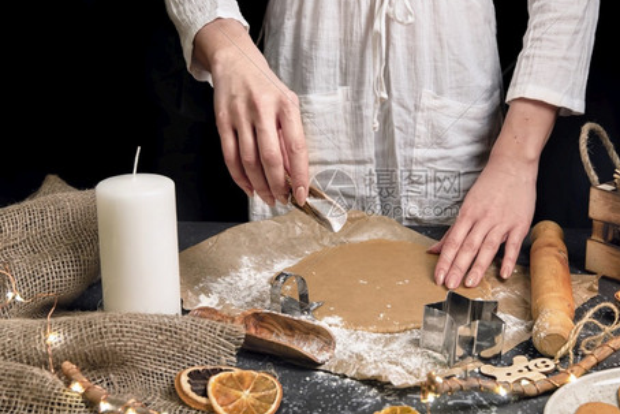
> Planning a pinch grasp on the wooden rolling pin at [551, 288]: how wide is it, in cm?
3.9cm
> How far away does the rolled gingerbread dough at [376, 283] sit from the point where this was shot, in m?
1.241m
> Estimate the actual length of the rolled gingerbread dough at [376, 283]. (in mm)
204mm
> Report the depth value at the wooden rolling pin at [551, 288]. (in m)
1.161m
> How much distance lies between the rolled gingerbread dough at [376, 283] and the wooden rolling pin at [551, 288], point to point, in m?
0.184m
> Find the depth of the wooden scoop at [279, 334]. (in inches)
42.8in
